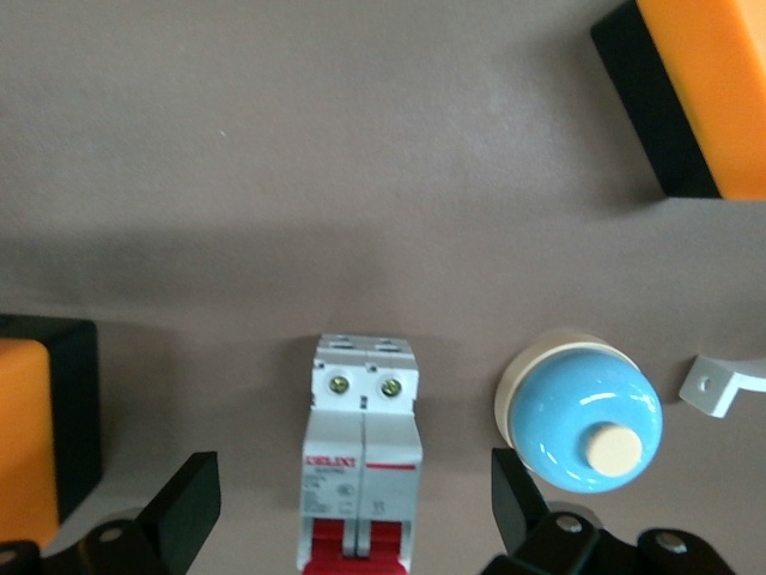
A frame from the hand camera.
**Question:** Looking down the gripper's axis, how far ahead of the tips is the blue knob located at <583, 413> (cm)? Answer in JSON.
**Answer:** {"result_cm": 0.6}

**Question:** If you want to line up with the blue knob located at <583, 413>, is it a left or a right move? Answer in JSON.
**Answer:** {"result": "right"}

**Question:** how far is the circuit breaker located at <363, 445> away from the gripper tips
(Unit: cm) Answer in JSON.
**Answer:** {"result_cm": 2.5}

